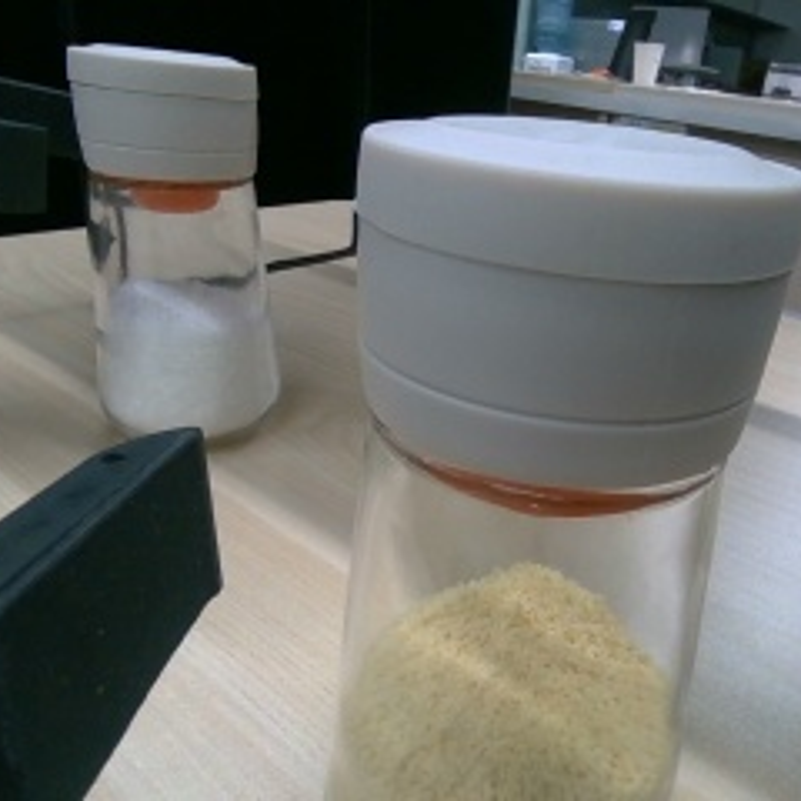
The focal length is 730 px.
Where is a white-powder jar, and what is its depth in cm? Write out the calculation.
Pixel: (171, 251)
Opposite edges: (91, 246), (258, 233)
Span in the image = √((258 - 91)² + (246 - 233)²) = 168 px
True span ≈ 5.7 cm
Distance from the camera = focal length × true span / span in the image = 730 × 5.7 / 168 = 24.8 cm
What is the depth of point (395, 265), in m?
0.086
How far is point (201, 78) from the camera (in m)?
0.230
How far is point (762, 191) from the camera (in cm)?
7.8
